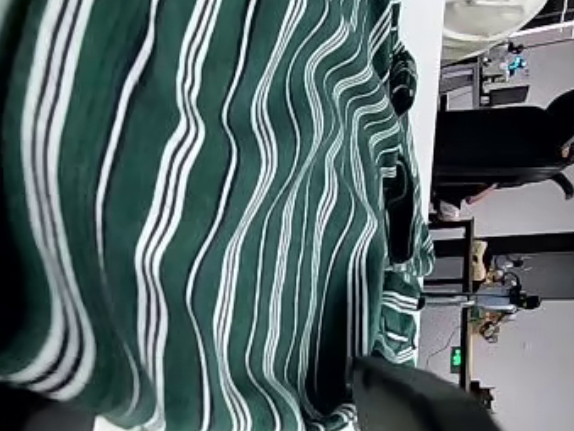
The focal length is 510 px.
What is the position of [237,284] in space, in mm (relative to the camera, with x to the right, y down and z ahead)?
(-12, 16, 120)

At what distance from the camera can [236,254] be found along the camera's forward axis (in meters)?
0.119

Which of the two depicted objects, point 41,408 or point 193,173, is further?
point 193,173

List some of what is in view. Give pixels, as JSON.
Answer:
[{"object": "black office chair", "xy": [527, 151]}]

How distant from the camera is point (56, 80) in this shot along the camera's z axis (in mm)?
77

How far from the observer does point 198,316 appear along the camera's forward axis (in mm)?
106

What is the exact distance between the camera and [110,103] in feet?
0.272

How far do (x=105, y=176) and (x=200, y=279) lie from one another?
3.5cm

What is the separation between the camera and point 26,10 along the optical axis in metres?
0.080

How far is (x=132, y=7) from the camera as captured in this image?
9.0 cm

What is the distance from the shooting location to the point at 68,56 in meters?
0.079

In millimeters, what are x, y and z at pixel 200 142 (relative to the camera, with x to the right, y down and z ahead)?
(-18, -15, 108)

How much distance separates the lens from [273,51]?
0.466 feet

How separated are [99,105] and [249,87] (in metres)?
0.053

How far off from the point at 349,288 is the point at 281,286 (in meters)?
0.056

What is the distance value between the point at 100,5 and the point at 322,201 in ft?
0.335
